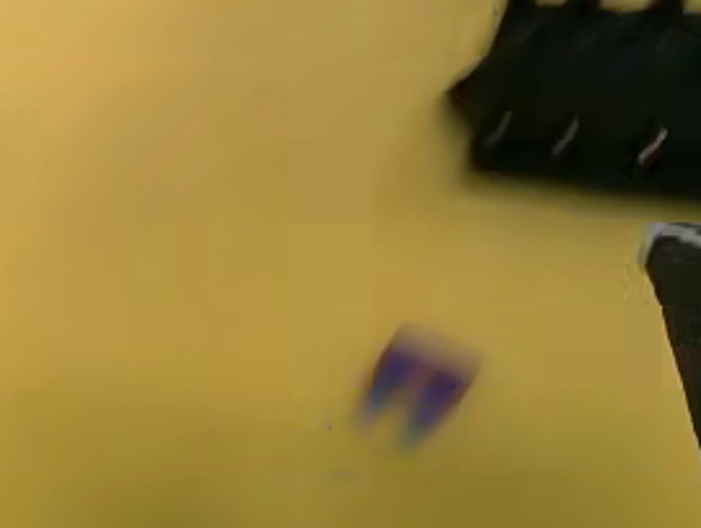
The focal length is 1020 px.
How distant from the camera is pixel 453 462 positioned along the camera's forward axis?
0.626 feet

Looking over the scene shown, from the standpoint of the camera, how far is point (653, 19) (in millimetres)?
233

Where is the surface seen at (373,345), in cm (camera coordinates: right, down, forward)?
(0.4, 1.7, 21.6)

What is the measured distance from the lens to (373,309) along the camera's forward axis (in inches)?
8.79

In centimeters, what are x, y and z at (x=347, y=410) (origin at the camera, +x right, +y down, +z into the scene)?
(-0.1, 2.8, 20.4)

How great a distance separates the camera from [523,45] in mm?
239

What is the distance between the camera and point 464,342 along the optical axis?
214 mm

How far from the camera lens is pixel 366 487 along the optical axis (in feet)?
0.621

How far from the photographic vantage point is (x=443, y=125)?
0.262 meters

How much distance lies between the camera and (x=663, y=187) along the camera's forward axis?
0.226 m

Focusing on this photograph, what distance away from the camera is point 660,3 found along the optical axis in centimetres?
23.6
